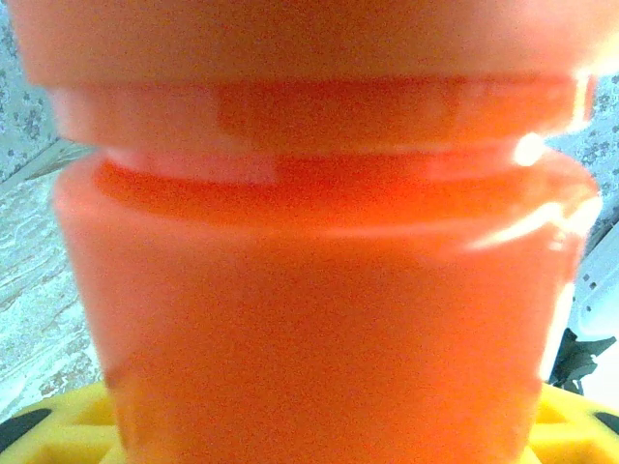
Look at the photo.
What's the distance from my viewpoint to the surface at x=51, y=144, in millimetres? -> About 644 mm.
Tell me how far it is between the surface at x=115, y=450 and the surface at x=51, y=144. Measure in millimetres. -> About 747 mm.
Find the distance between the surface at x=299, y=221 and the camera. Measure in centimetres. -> About 4.5 cm.
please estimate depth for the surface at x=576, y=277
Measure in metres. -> About 0.416 m.
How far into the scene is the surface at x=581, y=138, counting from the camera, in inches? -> About 25.0 in.
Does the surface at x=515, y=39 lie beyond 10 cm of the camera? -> No.
